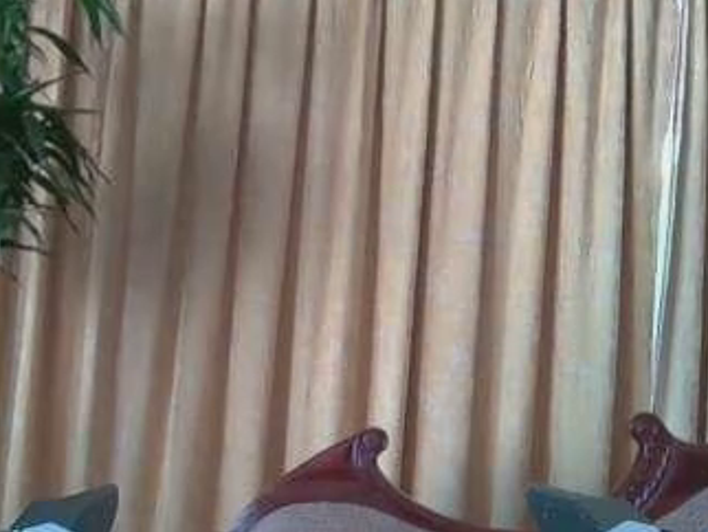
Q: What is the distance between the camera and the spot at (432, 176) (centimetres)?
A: 245.4 cm, roughly.
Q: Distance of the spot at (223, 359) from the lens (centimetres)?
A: Maybe 245.3 cm.
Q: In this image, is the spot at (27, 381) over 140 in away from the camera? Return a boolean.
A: false
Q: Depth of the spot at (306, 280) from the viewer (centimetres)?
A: 245.4 cm or so.
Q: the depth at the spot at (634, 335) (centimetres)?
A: Looks like 235.4 cm.
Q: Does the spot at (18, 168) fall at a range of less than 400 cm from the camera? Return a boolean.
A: true
